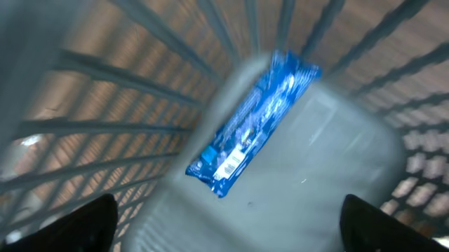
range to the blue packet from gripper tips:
20.4 centimetres
